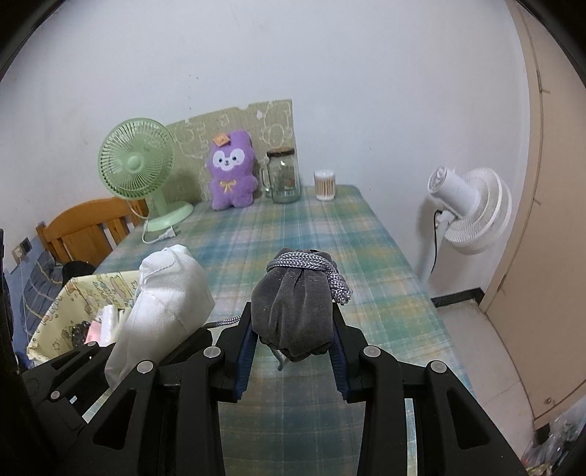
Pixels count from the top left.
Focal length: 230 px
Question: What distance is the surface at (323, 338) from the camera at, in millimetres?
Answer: 92

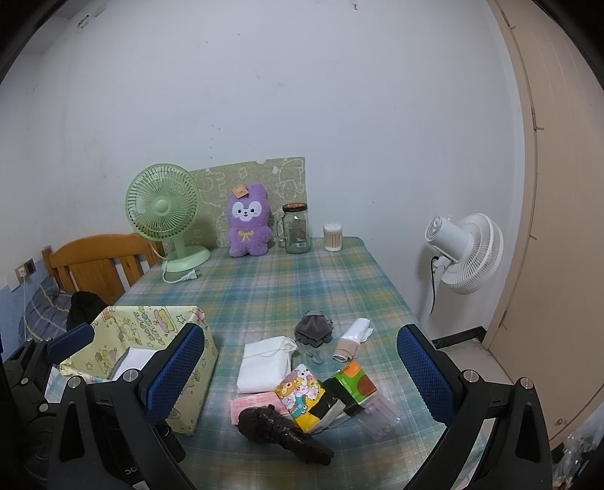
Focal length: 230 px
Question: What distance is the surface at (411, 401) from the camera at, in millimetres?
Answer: 231

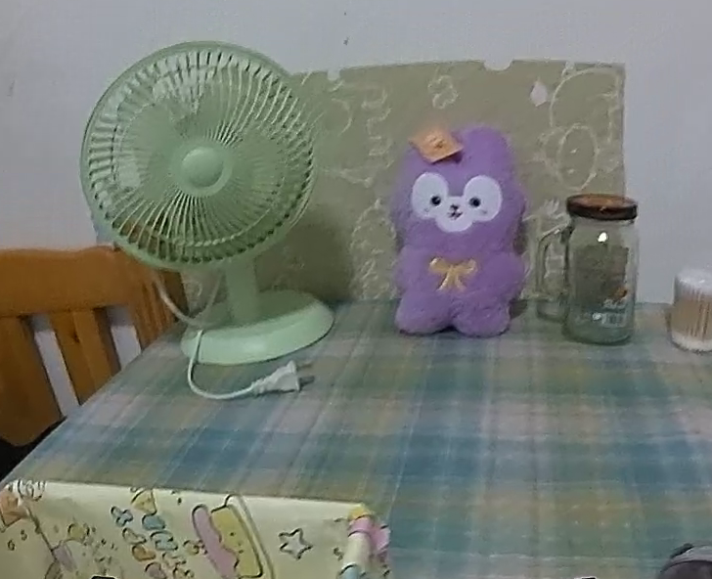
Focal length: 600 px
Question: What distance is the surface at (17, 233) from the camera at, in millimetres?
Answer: 823

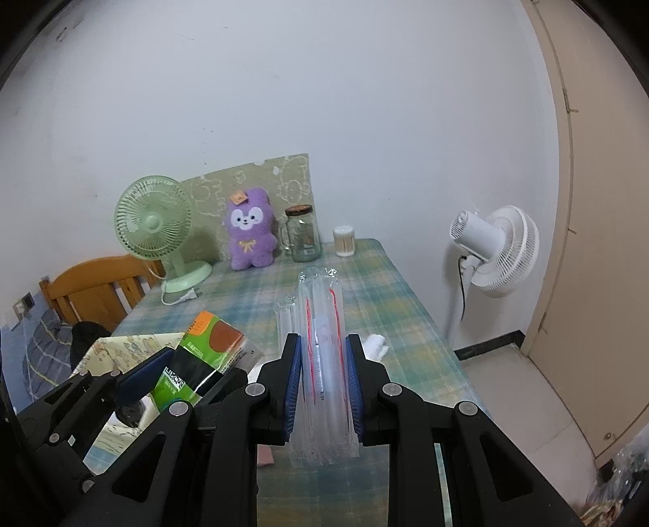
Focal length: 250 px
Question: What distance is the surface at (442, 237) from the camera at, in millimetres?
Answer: 779

